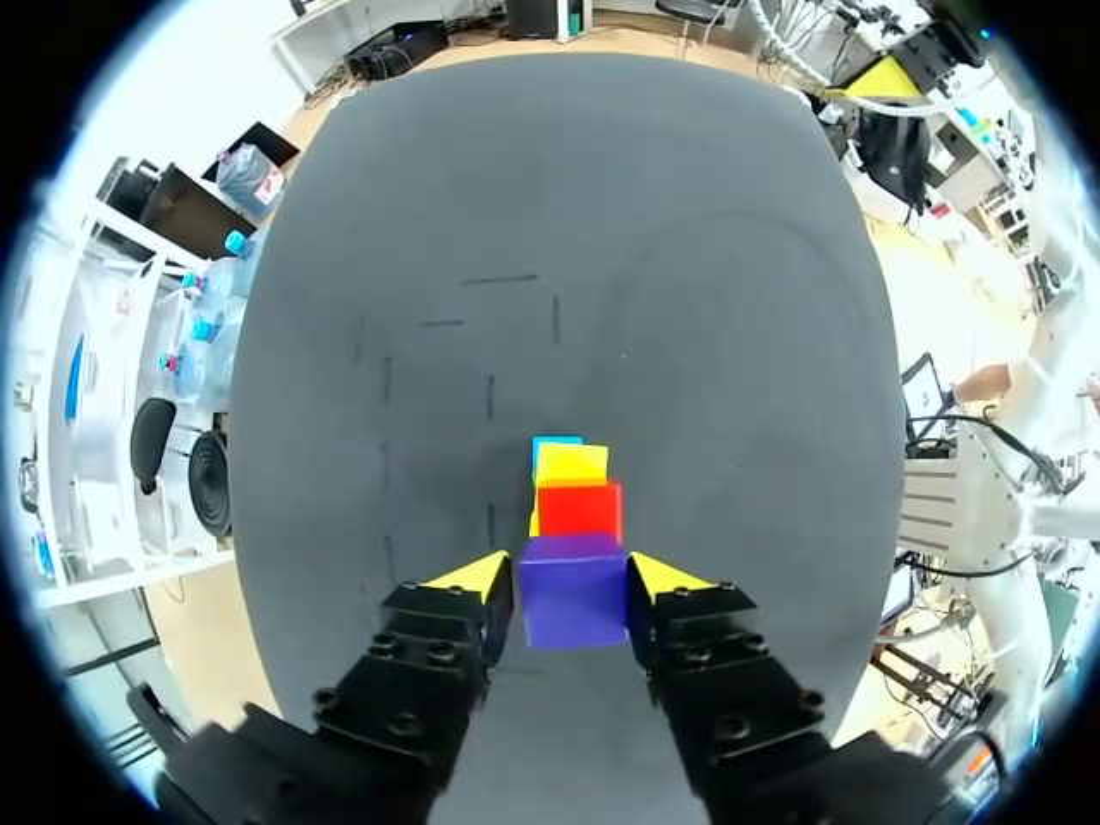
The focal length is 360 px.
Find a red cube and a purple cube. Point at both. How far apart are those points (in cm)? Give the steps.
Red cube: pixel (580, 509), depth ≈ 12.6 cm
Purple cube: pixel (571, 593), depth ≈ 9.4 cm
Offset across the image ≈ 1.8 cm
Depth offset = 12.6 - 9.4 = 3.2 cm
Straight-line distance = √(offset across the image² + depth offset²) = √(1.8² + 3.2²) = 3.7 cm
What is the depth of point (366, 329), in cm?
25.7
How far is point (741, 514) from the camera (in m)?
0.24
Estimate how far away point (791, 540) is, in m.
0.23
